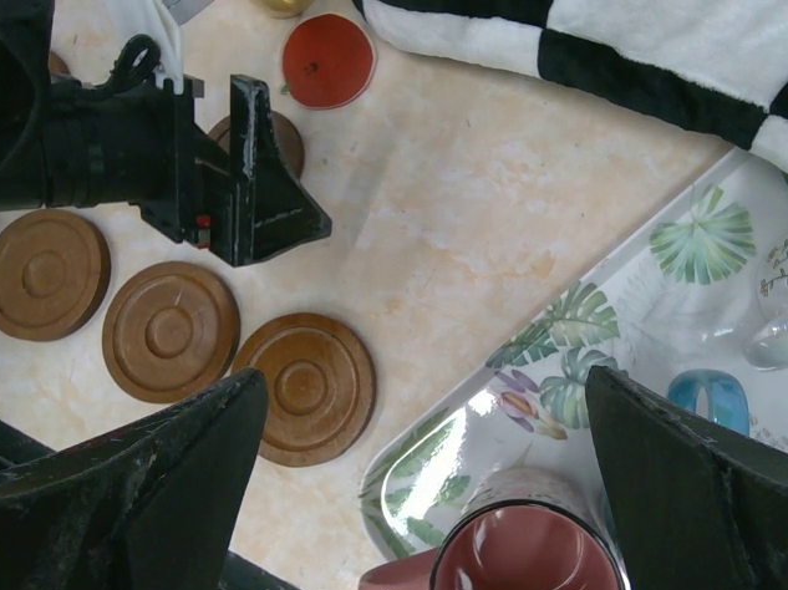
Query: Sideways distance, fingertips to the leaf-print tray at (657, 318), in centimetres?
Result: 15.2 cm right
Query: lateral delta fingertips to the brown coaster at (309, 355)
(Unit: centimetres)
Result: 9.0 cm left
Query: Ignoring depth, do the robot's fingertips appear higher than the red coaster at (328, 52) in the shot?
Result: no
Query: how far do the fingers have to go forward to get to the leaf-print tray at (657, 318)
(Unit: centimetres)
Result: 14.5 cm
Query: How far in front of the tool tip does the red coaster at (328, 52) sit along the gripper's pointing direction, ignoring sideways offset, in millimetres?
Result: 360 mm
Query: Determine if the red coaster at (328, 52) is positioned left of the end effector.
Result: yes
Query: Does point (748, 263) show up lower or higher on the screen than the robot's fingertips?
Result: higher
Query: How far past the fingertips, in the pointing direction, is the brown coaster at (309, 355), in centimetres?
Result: 14.2 cm
